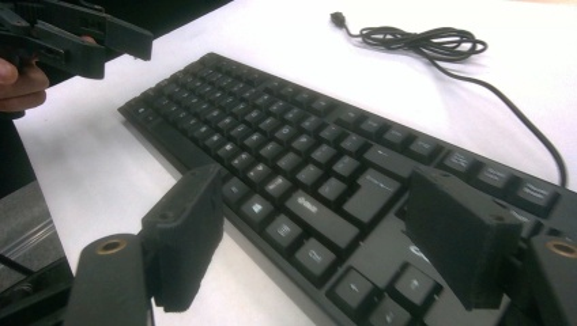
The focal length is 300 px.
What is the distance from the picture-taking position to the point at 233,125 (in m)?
0.24

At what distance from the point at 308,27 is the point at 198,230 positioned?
38.7 cm

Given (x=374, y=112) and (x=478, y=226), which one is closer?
(x=478, y=226)

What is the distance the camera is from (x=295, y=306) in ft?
0.51

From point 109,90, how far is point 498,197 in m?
0.42

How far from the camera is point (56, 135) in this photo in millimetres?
326

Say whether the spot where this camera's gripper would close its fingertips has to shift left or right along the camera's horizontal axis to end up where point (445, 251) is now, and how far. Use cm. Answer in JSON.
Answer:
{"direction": "right", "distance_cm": 3.4}

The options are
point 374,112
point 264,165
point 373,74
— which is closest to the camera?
point 264,165

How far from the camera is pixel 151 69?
0.40 metres

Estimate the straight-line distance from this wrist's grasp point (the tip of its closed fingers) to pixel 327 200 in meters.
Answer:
0.07

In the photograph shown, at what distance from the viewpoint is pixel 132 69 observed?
1.349ft

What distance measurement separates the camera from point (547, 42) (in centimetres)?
27.1

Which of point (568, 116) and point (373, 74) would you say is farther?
point (373, 74)

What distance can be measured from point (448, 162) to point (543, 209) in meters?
0.05

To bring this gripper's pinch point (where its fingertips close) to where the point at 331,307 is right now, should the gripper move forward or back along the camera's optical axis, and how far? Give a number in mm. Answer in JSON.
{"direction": "forward", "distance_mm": 24}

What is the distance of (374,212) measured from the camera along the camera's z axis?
0.16 metres

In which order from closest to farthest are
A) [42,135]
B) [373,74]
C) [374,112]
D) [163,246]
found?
[163,246] < [374,112] < [373,74] < [42,135]

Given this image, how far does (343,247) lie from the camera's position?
15.1 centimetres

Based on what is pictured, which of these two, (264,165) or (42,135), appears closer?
(264,165)

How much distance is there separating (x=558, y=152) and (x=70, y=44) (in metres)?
0.32

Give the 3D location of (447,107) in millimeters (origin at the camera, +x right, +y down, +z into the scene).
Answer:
(129, -45, 238)

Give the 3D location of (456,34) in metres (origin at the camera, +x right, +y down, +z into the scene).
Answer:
(0.160, -0.122, 0.278)

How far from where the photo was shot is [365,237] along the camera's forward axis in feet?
0.51

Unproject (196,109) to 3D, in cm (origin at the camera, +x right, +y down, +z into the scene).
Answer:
(-8.3, -4.9, 27.0)

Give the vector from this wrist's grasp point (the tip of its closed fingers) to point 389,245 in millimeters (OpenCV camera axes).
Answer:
(43, 35, 37)

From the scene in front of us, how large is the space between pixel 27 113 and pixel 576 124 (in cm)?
56.0

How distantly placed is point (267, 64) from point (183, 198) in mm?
301
